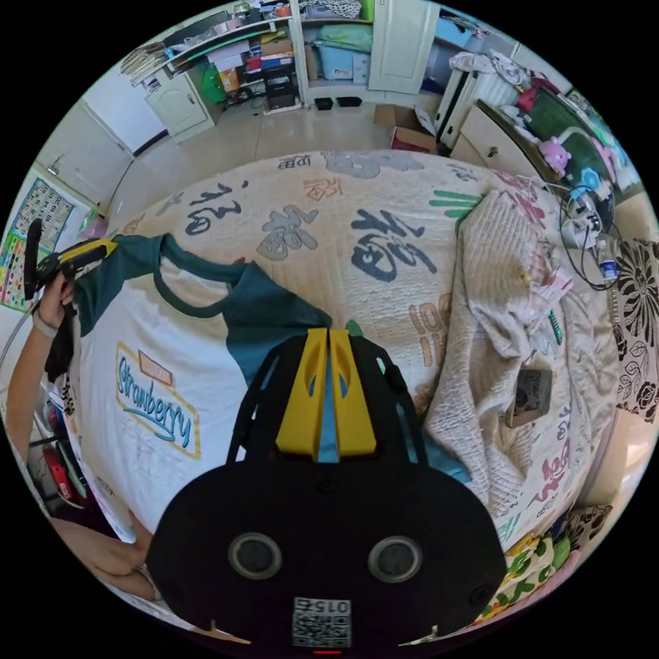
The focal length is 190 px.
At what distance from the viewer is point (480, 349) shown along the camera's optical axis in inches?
7.71

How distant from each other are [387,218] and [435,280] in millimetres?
113

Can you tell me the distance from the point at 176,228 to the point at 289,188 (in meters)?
0.22

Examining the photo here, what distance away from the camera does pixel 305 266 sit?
0.24 metres

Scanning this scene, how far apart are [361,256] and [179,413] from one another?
1.108 feet

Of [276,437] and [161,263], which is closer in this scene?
[276,437]

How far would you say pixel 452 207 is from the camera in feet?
0.80

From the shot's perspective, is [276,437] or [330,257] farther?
[330,257]

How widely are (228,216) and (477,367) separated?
414 millimetres

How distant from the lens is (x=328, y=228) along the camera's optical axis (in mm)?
242

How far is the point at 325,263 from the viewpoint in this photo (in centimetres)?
23.7

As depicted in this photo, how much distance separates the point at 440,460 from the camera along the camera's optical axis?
0.18m

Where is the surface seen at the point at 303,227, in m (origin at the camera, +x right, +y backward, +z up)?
(-0.037, -0.243, 0.151)

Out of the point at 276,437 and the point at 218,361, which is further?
the point at 218,361

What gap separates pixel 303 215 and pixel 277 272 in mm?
97

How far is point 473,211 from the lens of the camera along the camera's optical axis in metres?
0.23

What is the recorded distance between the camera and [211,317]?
226 millimetres

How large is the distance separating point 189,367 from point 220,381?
0.05 metres

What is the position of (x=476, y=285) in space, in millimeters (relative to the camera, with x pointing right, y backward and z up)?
(182, -195, 63)

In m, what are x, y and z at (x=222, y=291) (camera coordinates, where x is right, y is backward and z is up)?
(-0.143, -0.232, 0.060)

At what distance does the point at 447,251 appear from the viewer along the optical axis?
0.784 ft
